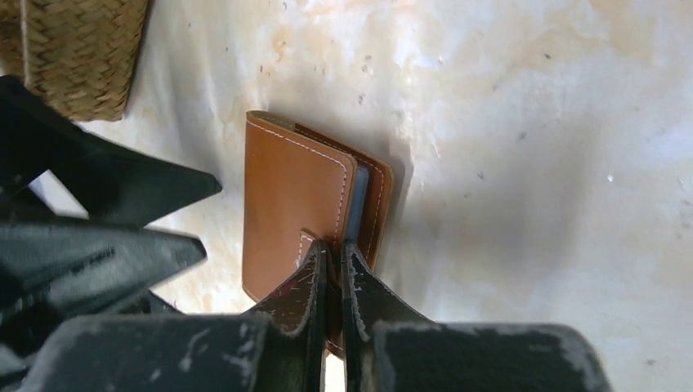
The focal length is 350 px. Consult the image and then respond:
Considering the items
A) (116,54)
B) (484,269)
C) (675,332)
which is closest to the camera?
(675,332)

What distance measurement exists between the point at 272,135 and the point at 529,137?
4.01 inches

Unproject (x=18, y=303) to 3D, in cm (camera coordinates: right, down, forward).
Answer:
(-13.4, 4.3, 14.3)

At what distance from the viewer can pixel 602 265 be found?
0.336 feet

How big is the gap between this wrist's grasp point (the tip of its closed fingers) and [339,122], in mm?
53

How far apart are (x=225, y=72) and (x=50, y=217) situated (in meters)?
0.105

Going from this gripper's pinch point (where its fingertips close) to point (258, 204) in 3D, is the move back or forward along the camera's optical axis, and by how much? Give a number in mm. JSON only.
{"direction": "forward", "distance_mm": 29}

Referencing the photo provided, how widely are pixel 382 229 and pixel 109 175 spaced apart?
6.40 inches

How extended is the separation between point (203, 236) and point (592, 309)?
0.764ft

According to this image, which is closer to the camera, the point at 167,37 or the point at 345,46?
the point at 345,46

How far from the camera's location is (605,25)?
88 millimetres

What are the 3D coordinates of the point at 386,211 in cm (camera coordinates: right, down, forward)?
(1.6, 0.5, 14.0)

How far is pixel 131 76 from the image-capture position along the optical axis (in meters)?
0.259

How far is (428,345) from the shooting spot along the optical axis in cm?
3.2

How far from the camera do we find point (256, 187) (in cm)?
17.6

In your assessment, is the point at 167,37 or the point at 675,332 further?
the point at 167,37

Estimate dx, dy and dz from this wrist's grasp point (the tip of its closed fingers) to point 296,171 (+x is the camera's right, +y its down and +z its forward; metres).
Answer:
(-0.018, -0.032, 0.002)

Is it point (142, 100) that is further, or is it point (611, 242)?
point (142, 100)

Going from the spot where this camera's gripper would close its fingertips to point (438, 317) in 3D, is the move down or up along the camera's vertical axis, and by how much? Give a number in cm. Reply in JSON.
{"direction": "down", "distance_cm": 2.8}

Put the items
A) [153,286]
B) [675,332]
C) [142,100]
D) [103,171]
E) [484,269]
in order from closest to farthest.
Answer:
[675,332] < [484,269] < [153,286] < [103,171] < [142,100]

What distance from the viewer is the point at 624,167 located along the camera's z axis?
0.093m

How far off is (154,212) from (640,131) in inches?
9.13

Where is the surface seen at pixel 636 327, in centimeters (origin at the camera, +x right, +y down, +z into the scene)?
(8.4, 3.7, 10.1)

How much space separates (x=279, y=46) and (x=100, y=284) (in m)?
0.130

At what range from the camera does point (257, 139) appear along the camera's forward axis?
0.165 metres

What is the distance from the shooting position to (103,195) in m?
0.204

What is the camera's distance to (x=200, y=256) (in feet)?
0.519
